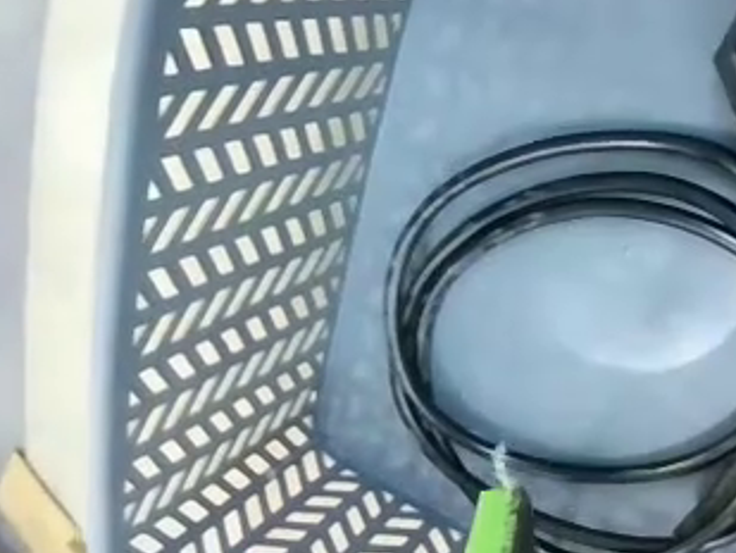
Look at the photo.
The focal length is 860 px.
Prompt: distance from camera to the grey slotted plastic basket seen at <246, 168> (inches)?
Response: Maybe 10.1 in.

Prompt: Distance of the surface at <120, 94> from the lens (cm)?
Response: Looks like 20.5 cm.

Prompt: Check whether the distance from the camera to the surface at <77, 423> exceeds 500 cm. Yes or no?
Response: No

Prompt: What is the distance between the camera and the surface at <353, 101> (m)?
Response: The depth is 0.286 m.

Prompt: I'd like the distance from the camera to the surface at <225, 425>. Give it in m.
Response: It's 0.308 m away.

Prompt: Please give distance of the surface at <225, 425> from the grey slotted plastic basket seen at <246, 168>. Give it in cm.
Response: The distance is about 10.2 cm.

